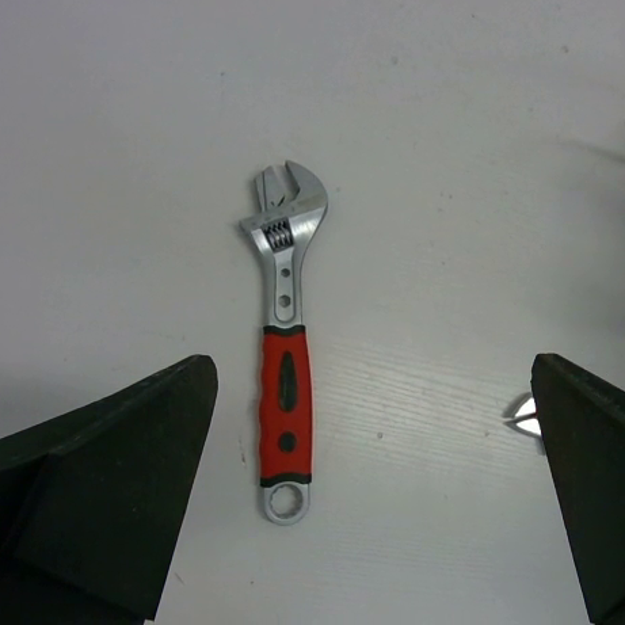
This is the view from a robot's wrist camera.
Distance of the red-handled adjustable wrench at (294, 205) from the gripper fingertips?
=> 0.258 metres, roughly.
